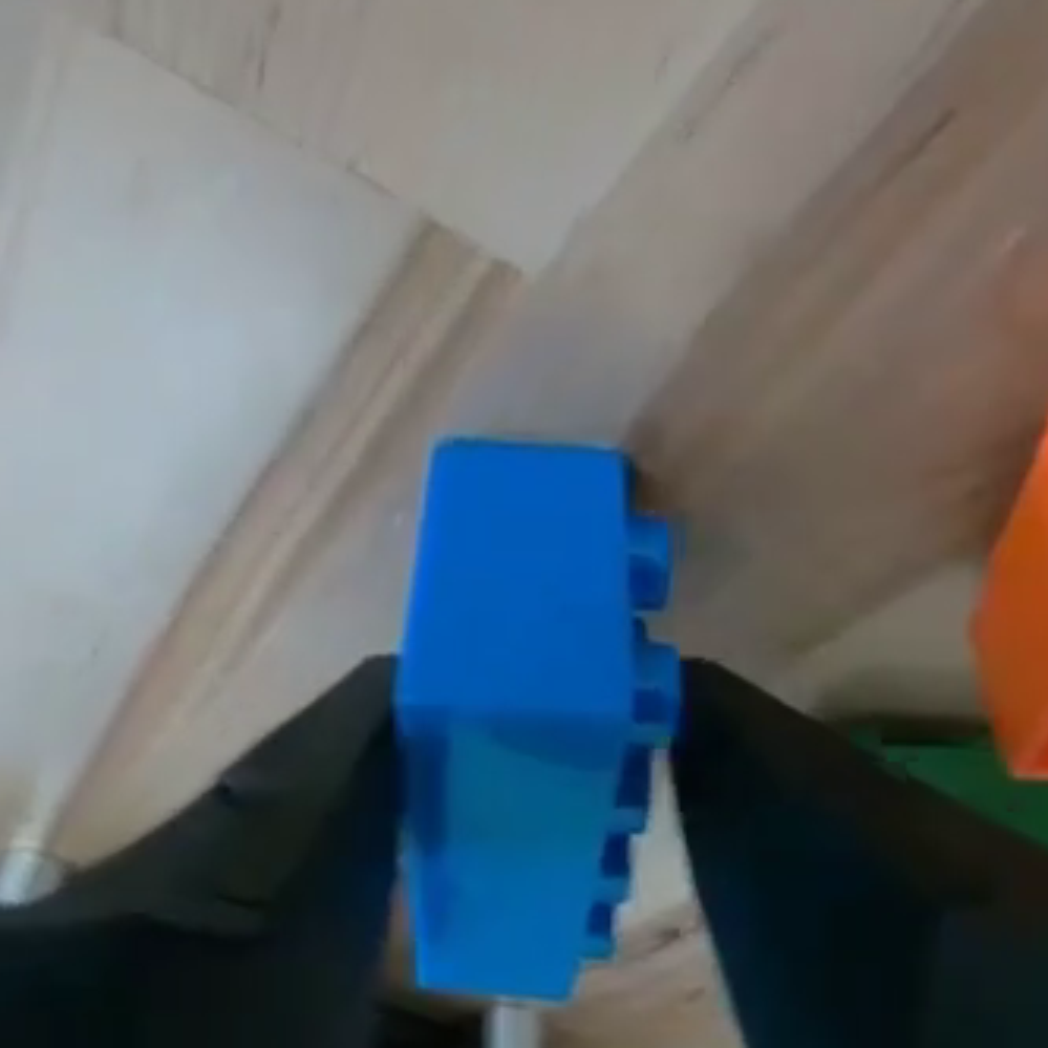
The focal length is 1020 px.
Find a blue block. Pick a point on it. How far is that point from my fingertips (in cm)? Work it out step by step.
Where the fingertips would meet: at (554, 711), depth: about 11.0 cm
Blue block: at (533, 675), depth: about 8.7 cm
Ahead = object depth - fingertip depth = 8.7 - 11.0 = -2.3 cm
Right of the fingertips: about -0.4 cm
Down from the fingertips: about -0.7 cm
Straight-line distance = sqrt(ahead^2 + right^2 + down^2) = sqrt((-2.3)^2 + (-0.4)^2 + (-0.7)^2) = 2.4 cm
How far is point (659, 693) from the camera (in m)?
0.088
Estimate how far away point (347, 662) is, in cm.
13.6
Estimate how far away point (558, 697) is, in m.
0.086
